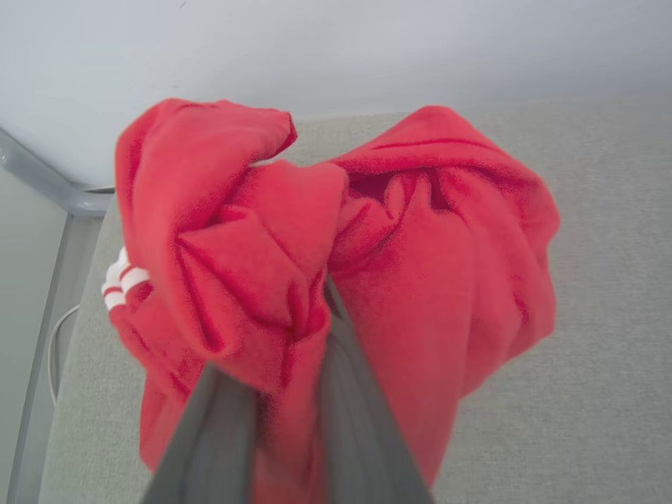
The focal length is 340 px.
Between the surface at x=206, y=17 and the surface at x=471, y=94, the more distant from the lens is the surface at x=471, y=94.
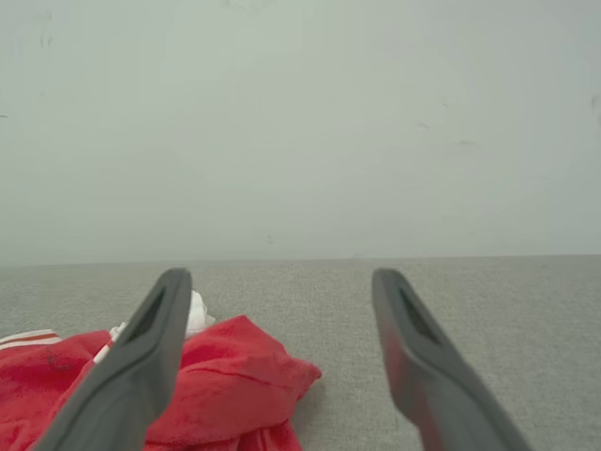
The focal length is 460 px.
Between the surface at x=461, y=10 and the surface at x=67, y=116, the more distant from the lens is the surface at x=67, y=116.
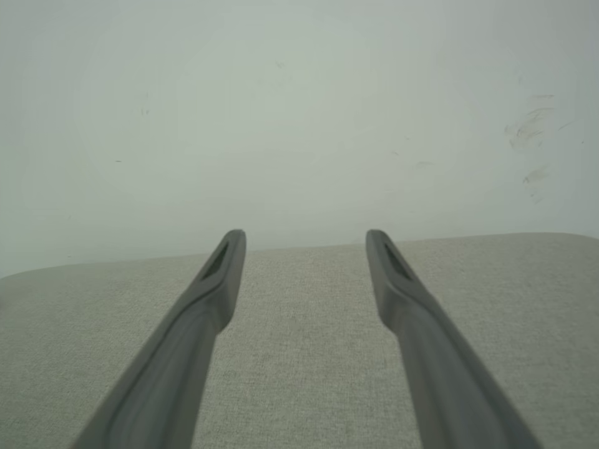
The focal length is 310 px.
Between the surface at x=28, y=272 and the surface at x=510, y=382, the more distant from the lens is the surface at x=28, y=272.
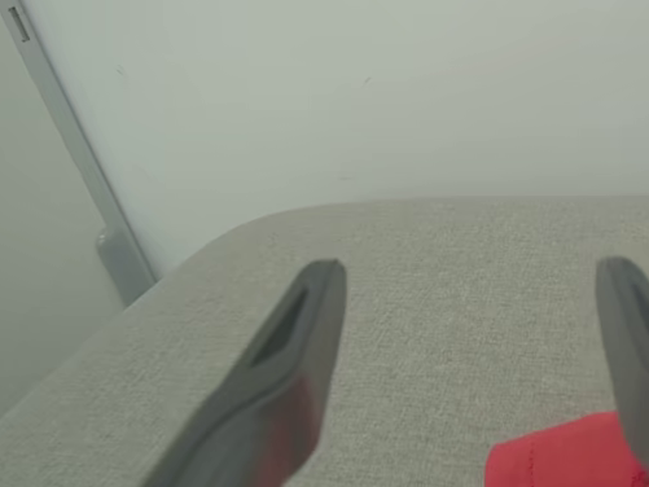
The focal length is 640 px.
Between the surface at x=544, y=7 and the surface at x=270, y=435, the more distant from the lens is the surface at x=544, y=7.
